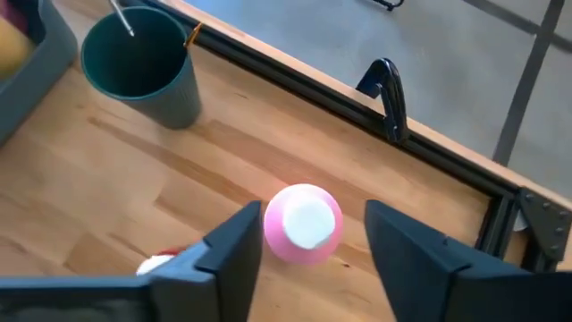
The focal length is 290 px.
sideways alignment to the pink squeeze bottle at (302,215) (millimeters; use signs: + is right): -5
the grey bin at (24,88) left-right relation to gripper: left
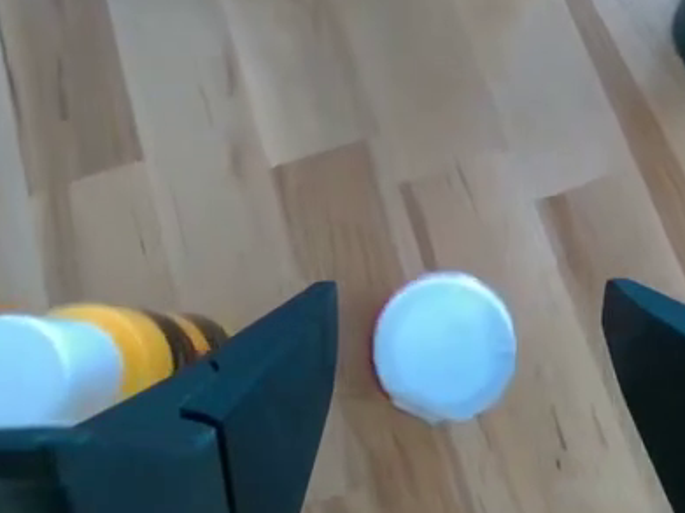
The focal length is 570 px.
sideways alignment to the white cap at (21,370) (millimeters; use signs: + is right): -85
